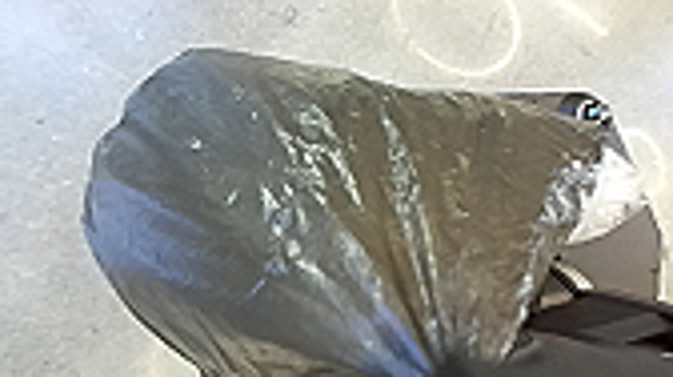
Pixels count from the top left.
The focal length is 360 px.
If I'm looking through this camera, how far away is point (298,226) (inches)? Point (298,226) sits about 5.5 inches away.
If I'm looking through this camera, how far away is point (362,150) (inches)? Point (362,150) sits about 6.0 inches away.
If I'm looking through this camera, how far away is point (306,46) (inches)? Point (306,46) sits about 31.8 inches away.
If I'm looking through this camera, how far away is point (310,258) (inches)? Point (310,258) sits about 5.3 inches away.
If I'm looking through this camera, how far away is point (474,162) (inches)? Point (474,162) sits about 6.2 inches away.
